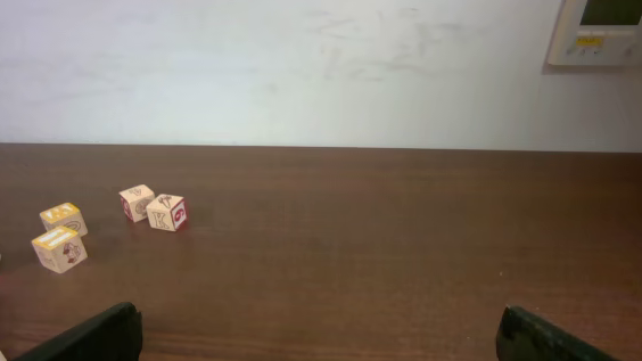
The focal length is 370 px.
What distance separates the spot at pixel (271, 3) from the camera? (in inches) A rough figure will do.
21 in.
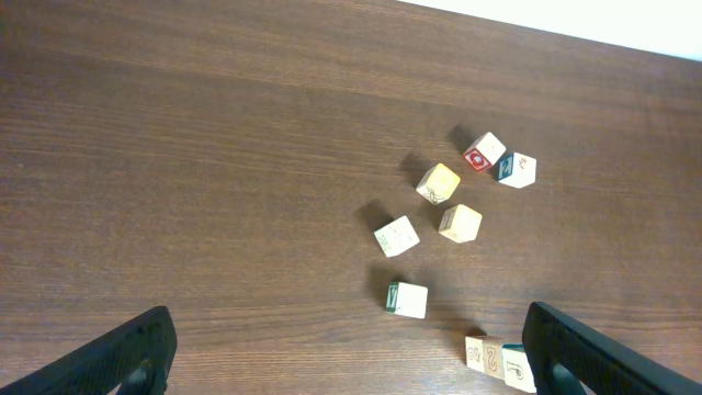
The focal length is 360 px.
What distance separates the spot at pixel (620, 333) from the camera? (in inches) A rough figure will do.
17 in.
